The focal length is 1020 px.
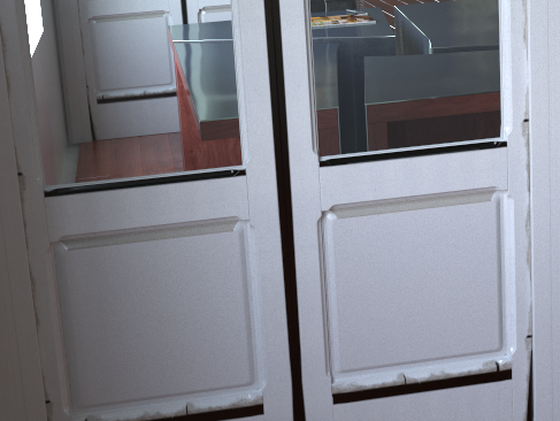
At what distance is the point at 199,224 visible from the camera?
2.10 meters

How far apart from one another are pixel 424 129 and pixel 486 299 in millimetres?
410

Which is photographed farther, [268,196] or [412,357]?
[412,357]

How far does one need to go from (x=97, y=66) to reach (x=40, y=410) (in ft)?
2.35

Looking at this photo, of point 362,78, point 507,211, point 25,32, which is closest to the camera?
point 25,32

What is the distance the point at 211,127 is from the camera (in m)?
2.03

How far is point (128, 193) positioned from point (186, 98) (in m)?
0.22

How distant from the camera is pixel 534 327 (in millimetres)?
2261

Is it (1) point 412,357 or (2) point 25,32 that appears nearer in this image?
(2) point 25,32

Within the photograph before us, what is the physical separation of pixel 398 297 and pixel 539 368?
363 millimetres

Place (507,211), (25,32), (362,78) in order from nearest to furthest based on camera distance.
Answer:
(25,32) < (362,78) < (507,211)

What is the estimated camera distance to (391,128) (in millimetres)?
2092

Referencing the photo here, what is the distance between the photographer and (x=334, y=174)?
2.09 meters

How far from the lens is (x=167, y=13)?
194cm

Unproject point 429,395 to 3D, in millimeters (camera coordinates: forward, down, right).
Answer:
(2286, 394, 324)

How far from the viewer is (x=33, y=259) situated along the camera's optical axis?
204cm

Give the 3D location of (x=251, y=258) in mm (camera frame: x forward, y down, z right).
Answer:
(2134, 96, -59)

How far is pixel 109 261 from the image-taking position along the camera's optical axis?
2.08 m

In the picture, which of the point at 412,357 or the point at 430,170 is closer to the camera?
the point at 430,170

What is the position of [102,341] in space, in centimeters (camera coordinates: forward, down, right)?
(214, 26, -36)

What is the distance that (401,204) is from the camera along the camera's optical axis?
215cm

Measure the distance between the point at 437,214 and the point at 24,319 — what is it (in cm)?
87

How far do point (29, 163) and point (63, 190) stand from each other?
0.09m
